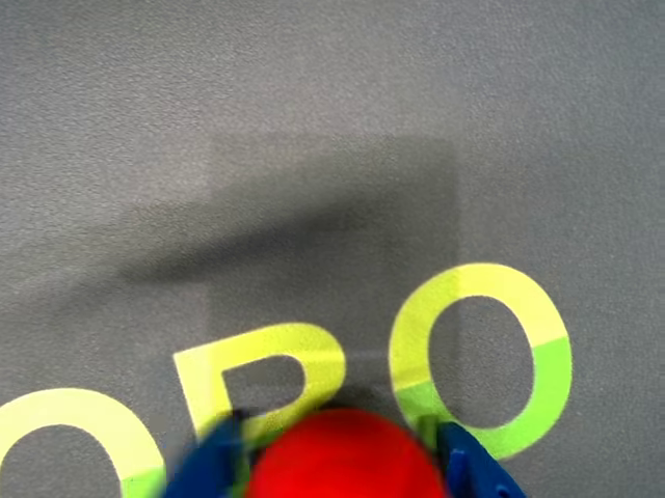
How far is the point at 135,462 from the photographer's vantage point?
6.9 cm

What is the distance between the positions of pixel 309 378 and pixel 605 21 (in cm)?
10.5

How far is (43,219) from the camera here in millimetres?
69

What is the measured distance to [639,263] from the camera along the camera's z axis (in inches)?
3.13

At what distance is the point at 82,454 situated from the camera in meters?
0.068

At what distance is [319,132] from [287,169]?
0.41 inches

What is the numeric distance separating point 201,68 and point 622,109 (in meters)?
0.093

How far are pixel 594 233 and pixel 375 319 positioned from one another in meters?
0.052

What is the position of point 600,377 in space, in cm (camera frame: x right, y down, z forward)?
(5.8, 2.7, 7.8)

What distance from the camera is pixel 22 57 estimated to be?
70 mm

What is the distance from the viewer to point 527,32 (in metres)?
0.080

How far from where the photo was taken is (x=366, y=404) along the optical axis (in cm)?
7.3

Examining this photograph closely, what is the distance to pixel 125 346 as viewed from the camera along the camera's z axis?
0.069m

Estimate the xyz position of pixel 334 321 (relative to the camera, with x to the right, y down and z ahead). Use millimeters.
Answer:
(1, 14, 73)
